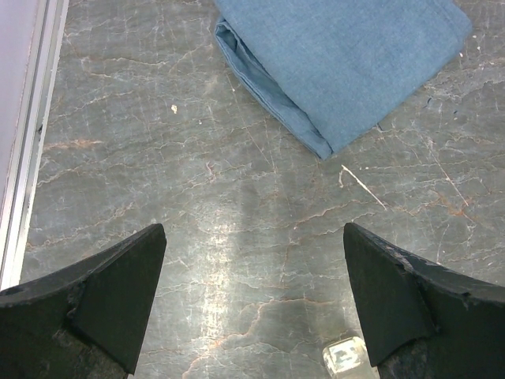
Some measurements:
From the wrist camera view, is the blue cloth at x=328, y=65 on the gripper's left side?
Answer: Nope
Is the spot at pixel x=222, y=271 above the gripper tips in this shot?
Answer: Nope
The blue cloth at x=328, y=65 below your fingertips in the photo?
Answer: Nope
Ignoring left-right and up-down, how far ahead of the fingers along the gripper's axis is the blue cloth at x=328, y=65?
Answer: ~222 millimetres
